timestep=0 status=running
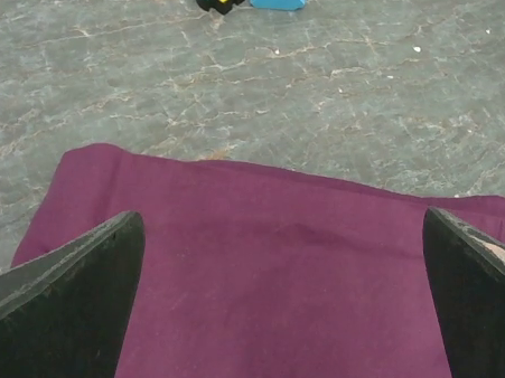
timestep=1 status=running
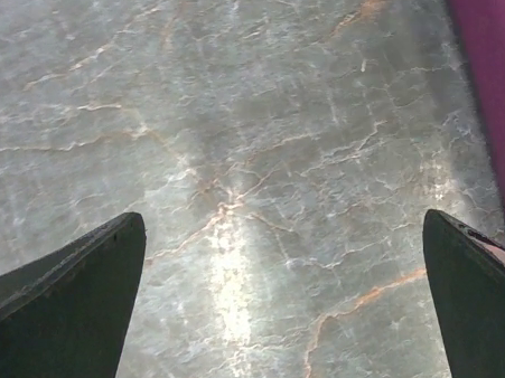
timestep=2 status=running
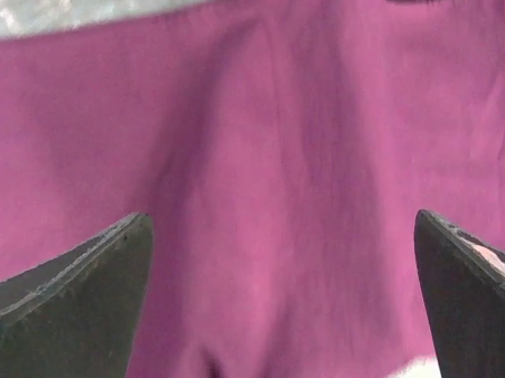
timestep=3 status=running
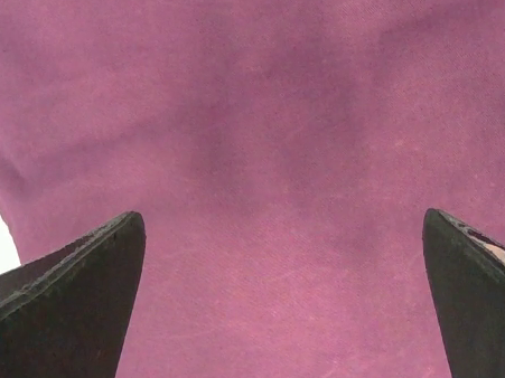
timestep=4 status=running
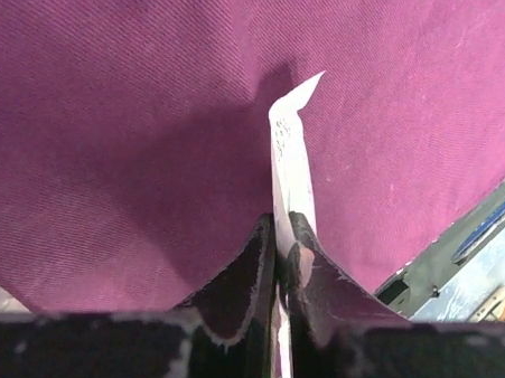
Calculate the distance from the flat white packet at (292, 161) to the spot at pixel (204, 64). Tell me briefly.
It's about 0.038 m.
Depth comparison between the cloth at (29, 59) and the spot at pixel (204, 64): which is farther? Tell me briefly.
The spot at pixel (204, 64) is further.
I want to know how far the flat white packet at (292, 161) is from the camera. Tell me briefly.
About 0.135 m from the camera.
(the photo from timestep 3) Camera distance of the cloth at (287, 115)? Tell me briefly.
Roughly 0.205 m.
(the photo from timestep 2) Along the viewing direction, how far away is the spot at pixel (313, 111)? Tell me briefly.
0.298 m from the camera.
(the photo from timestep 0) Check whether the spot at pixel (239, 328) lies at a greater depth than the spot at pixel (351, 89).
No
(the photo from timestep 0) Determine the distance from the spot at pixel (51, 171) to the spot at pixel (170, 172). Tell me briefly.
My estimate is 0.142 m.
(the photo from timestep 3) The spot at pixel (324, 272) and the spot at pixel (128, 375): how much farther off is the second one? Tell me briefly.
About 0.047 m further away.
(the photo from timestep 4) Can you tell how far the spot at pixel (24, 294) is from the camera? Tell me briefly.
Estimated at 0.127 m.
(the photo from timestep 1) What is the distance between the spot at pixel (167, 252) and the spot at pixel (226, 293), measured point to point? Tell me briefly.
Estimated: 0.044 m.
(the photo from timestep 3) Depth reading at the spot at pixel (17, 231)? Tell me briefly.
Depth: 0.260 m.
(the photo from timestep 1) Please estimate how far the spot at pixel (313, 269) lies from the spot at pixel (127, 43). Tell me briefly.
I get 0.176 m.
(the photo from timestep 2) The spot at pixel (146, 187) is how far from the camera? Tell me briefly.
Approximately 0.312 m.
